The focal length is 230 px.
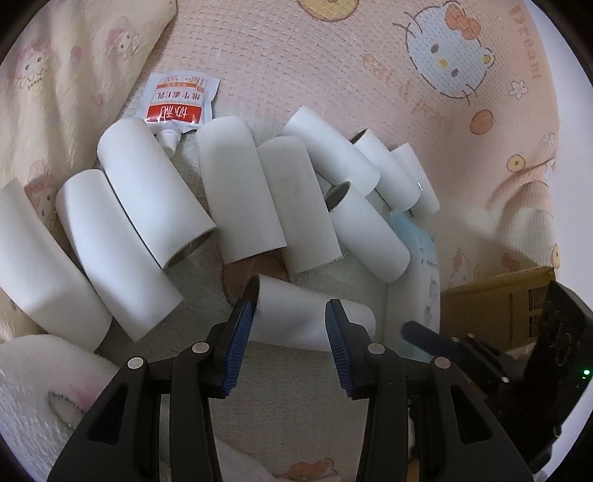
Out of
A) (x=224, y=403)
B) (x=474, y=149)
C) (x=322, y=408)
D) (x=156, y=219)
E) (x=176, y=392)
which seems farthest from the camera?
(x=474, y=149)

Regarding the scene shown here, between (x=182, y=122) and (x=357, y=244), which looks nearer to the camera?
(x=182, y=122)

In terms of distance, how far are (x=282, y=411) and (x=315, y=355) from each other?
58 mm

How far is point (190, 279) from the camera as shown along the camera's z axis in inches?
5.63

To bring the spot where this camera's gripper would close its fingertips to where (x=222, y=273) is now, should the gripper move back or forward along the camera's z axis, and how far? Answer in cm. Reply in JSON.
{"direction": "forward", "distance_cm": 2.5}

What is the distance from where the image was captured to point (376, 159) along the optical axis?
21.3 centimetres

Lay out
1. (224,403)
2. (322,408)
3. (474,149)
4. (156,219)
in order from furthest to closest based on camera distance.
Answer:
1. (474,149)
2. (322,408)
3. (224,403)
4. (156,219)

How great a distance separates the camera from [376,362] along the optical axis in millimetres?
68

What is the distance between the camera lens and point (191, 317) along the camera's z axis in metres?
0.138

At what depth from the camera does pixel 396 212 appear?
0.764 ft

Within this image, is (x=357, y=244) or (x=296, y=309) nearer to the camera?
(x=296, y=309)

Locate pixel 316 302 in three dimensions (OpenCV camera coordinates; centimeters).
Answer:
(1.7, 3.8, 14.3)

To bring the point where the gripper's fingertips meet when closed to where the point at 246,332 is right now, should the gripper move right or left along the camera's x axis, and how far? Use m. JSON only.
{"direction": "left", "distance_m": 0.021}

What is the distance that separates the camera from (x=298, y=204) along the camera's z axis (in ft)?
0.507

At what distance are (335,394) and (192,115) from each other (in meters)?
0.277

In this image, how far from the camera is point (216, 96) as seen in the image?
17.1 cm

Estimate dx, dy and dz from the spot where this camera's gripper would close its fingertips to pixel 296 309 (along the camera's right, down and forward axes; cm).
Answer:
(0.4, 0.5, 0.2)

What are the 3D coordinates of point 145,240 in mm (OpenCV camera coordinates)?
(-80, -2, 107)

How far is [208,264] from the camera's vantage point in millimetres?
151

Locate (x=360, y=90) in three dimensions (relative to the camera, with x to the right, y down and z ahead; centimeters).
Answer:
(8.4, -18.4, 21.9)

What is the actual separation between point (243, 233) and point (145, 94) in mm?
160

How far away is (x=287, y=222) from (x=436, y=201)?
225 mm

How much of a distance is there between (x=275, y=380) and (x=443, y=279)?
0.299m

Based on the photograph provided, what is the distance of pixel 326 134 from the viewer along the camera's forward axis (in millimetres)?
177

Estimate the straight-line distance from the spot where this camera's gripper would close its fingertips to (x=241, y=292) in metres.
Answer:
0.045

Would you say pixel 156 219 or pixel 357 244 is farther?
pixel 357 244

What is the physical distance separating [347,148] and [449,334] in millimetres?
295
